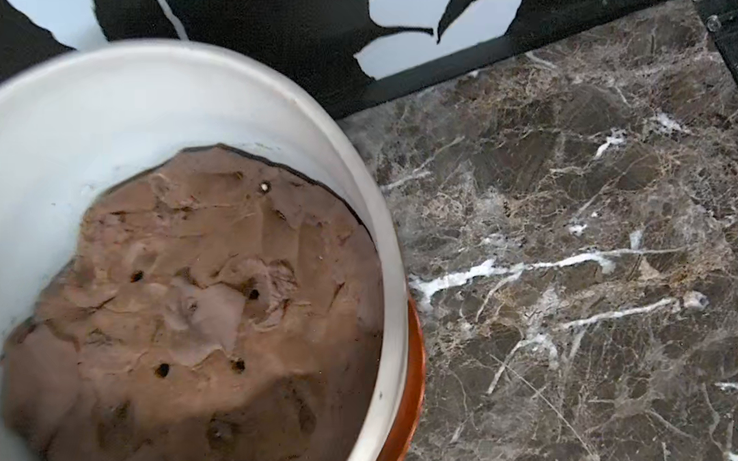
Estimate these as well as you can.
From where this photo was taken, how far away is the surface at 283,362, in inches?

about 8.4 in

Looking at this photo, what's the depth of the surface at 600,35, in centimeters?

about 37.9 cm

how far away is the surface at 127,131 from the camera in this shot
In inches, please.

about 9.7 in

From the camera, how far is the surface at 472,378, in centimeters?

about 30.8 cm

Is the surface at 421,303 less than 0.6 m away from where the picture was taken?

yes

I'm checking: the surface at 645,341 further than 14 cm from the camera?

yes

